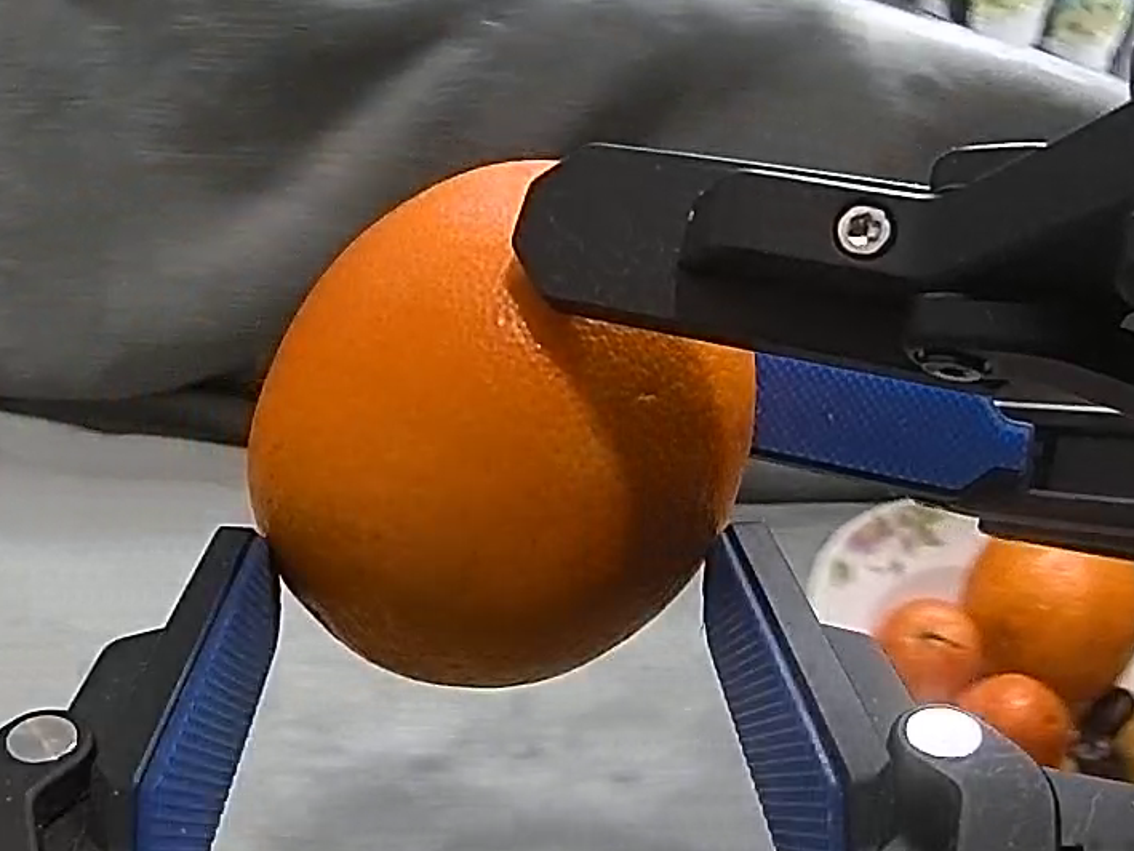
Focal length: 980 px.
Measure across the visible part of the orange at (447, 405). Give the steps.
Physical size: about 5.8 cm
Edges: (318, 283), (661, 607)
Apparent size = sqrt((661 - 318)^2 + (607 - 283)^2) = 472 px
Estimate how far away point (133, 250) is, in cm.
31.9
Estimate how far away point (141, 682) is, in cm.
8.6
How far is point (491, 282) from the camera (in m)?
0.111
